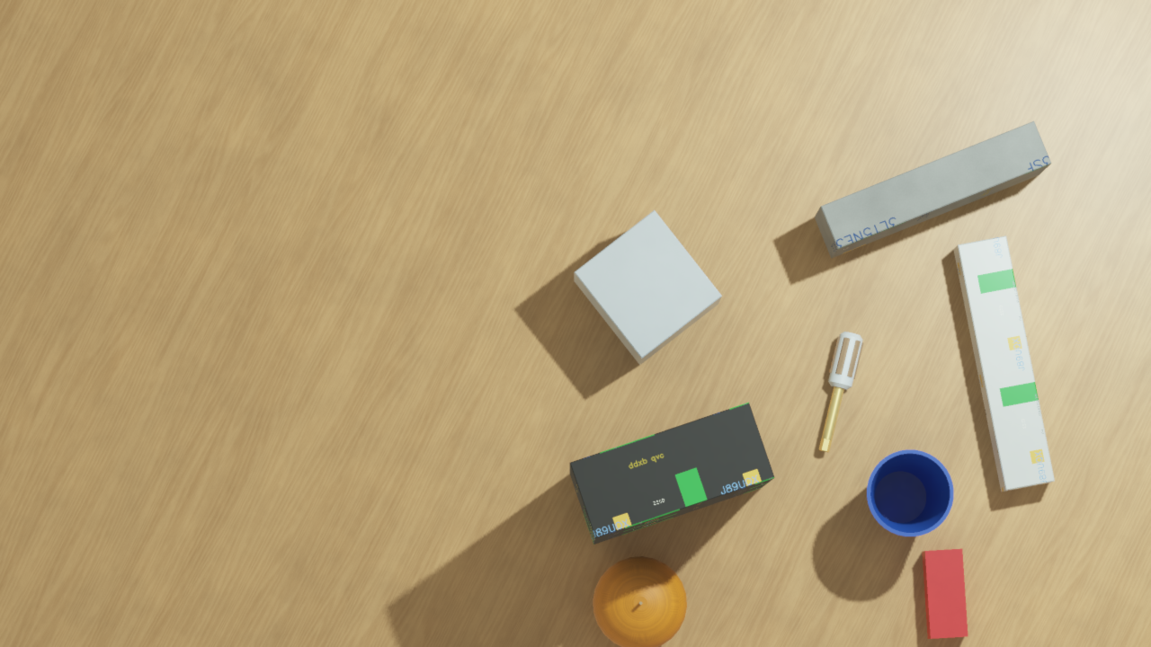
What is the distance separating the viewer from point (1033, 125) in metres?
3.262

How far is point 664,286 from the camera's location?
3.254 meters

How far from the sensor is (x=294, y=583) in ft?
10.889

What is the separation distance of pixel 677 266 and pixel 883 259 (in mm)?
190

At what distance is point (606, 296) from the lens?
3254mm

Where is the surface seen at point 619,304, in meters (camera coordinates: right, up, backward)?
(0.035, 0.015, -3.253)

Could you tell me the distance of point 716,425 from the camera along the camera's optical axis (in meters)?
3.114

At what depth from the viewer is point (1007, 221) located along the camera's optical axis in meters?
3.342

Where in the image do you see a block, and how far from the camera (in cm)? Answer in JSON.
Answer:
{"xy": [945, 593], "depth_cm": 329.1}

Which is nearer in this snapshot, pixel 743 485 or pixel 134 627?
pixel 743 485

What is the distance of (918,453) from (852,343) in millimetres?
131

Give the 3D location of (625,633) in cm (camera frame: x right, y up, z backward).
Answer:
(4.0, -24.6, -325.6)

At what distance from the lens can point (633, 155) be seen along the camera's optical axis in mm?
3346

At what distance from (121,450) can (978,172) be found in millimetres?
729

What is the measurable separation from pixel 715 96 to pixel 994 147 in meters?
0.242

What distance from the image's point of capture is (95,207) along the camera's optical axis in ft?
10.965

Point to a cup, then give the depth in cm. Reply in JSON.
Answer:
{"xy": [910, 492], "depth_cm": 332.1}

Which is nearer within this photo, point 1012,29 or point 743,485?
point 743,485
